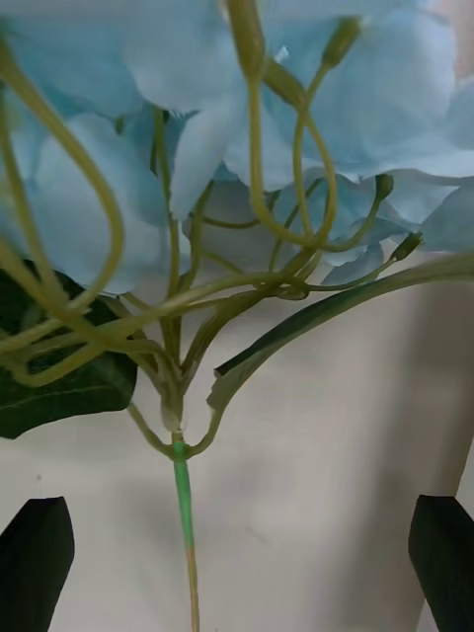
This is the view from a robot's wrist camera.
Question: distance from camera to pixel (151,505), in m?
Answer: About 0.143 meters.

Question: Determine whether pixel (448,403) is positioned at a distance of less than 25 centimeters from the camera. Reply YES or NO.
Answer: YES.

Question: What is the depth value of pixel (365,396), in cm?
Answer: About 14.1 centimeters.

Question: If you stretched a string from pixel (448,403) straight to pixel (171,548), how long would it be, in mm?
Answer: About 119 millimeters.

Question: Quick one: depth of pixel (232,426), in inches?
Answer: About 5.5 inches.

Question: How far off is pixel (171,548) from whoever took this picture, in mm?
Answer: About 148 millimeters.

